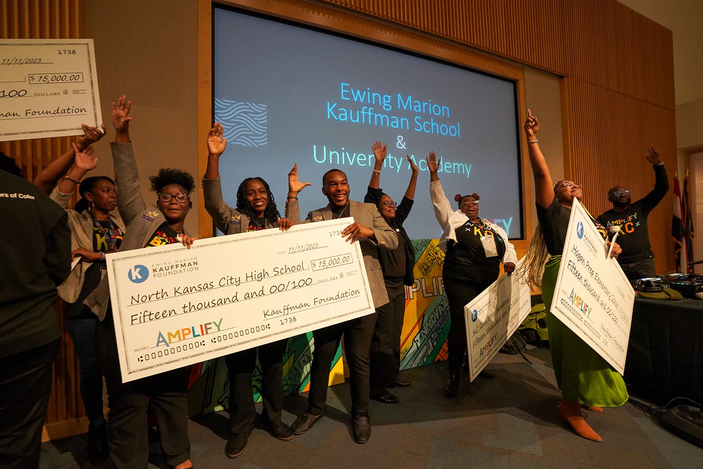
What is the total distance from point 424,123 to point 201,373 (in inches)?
125

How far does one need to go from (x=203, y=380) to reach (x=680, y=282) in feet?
10.9

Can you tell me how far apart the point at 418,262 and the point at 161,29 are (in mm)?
2756

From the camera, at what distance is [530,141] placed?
6.56 ft

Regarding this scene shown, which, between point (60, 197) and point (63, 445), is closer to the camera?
point (60, 197)

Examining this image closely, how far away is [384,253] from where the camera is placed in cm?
256

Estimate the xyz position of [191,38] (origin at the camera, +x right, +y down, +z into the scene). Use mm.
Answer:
(-1223, -1500, 2850)

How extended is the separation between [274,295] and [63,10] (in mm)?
2359

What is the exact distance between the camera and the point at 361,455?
6.26 ft

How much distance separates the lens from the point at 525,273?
272 centimetres

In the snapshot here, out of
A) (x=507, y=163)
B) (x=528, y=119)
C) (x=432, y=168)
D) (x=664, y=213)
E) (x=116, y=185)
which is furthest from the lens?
(x=664, y=213)

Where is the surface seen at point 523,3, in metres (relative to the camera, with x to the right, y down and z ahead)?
(2.22, -2.98, 4.82)

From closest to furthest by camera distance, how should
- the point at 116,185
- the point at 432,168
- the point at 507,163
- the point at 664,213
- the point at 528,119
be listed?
the point at 116,185 → the point at 528,119 → the point at 432,168 → the point at 507,163 → the point at 664,213

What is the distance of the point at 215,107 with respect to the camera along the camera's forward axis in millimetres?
2984

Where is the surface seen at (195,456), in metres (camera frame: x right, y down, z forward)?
(-0.81, 1.15, 1.93)

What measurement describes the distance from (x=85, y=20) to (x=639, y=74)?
739cm

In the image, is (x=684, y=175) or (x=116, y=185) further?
(x=684, y=175)

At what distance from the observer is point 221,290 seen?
1717 mm

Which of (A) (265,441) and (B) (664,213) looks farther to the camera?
(B) (664,213)

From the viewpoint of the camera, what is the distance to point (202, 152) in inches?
112

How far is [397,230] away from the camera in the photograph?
2.75 metres

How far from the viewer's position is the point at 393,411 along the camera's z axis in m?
2.41

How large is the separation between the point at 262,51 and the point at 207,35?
18.0 inches
